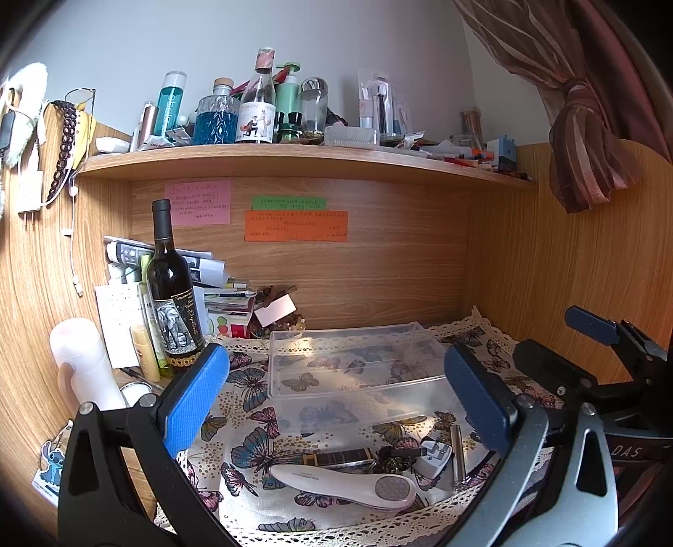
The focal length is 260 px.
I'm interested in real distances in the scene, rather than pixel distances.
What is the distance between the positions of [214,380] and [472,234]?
2.057 ft

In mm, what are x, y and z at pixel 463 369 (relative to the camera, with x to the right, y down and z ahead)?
(50, 39, 88)

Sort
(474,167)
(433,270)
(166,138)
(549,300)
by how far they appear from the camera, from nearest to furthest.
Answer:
(166,138)
(474,167)
(549,300)
(433,270)

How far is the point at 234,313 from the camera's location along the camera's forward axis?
404 mm

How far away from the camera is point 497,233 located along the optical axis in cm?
48.1

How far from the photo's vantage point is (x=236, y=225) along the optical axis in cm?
47.4

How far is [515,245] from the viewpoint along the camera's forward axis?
0.431 meters

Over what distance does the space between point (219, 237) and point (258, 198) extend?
110mm

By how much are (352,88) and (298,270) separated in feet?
1.381

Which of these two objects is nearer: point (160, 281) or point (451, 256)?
point (160, 281)

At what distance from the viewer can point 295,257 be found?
517 millimetres

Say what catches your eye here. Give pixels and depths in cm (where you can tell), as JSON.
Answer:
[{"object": "butterfly cloth", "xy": [253, 379], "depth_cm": 36.8}, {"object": "empty clear plastic bin", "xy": [358, 366]}, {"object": "metal tube", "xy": [457, 455], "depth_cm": 23.1}, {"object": "white plug adapter", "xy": [433, 459], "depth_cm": 20.8}, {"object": "dark striped case", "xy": [341, 458], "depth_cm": 23.4}, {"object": "wine bottle", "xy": [170, 286], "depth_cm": 29.6}]

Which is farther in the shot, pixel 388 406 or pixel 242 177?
pixel 242 177

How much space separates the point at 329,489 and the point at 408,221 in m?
0.513

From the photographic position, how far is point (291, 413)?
26.6 centimetres

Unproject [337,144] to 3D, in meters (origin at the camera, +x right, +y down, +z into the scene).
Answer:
(0.001, -0.145, 0.269)

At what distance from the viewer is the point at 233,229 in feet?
1.557

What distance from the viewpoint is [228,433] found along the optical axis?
0.843 ft
